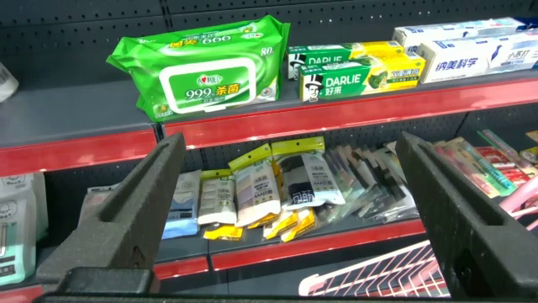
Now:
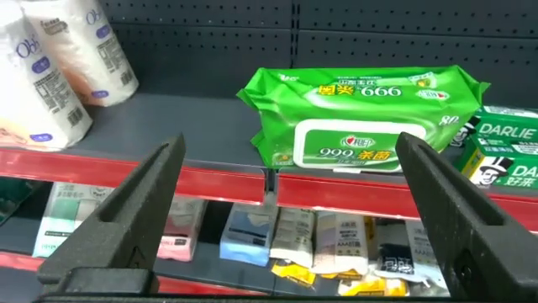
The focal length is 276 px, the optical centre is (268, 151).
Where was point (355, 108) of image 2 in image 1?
[197, 53]
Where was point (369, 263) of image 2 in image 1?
[281, 204]
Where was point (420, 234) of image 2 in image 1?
[317, 170]
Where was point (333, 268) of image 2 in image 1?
[254, 217]
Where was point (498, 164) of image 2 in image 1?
[315, 80]
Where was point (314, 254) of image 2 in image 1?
[237, 211]
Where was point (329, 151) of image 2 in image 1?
[193, 93]
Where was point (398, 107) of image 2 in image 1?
[228, 46]
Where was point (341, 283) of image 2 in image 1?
[264, 228]
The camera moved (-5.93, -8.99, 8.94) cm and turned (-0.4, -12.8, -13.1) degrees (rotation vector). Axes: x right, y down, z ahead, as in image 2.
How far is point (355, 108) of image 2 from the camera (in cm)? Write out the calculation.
Match in image 1: (197, 53)
Lens distortion: small
Without the rotation = (197, 53) rotated by (0.4, 12.8, 13.1) degrees = (283, 47)
Shift in x = 283 - 355 = -72 px
Pixels from centre = 283 - 268 = 15 px
Depth = (focal length * move right - pixels from centre * move ahead) / shift = (276 * (-5.93) - 15 * 8.94) / (-72) = (-1636.68 - 134.1) / (-72) = -1770.78 / (-72) = 24.6 cm
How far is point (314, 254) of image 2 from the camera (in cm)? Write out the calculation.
Match in image 1: (237, 211)
Lens distortion: small
Without the rotation = (237, 211) rotated by (0.4, 12.8, 13.1) degrees = (286, 207)
Shift in y = 207 - 254 = -47 px
Pixels from centre = 207 - 151 = 56 px
Depth = (focal length * move down - pixels from centre * move ahead) / shift = (276 * (-8.99) - 56 * 8.94) / (-47) = (-2481.24 - 500.64) / (-47) = -2981.88 / (-47) = 63.4 cm
